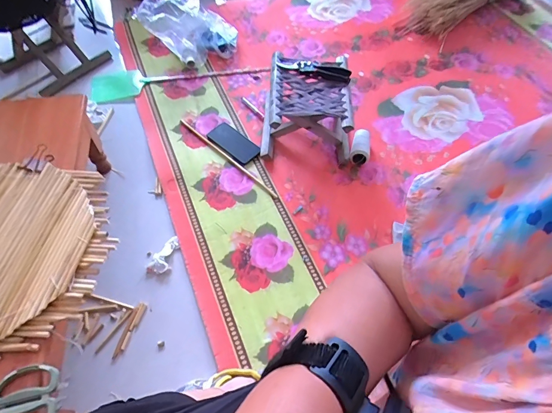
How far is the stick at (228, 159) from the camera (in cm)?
100.6
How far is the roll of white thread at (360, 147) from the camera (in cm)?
101.8
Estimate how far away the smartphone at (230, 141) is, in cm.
103.0
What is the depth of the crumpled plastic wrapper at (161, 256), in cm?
84.6
